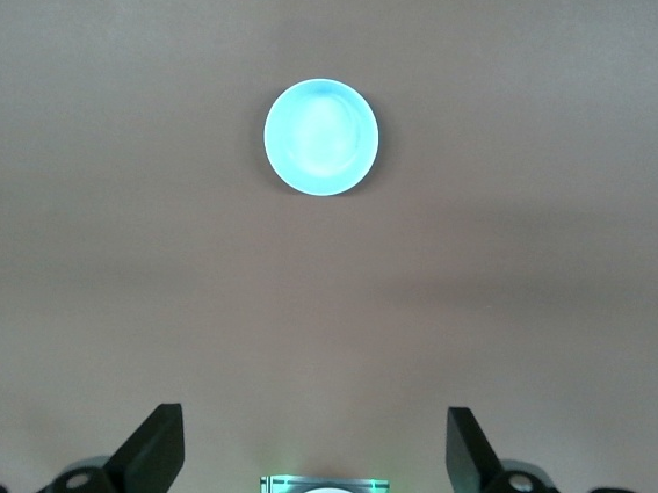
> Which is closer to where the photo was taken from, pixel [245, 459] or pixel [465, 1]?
pixel [465, 1]
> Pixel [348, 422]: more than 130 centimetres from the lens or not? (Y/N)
N
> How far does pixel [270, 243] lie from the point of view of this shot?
55.5 centimetres
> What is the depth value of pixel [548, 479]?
66.2 centimetres
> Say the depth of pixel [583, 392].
61.0 centimetres
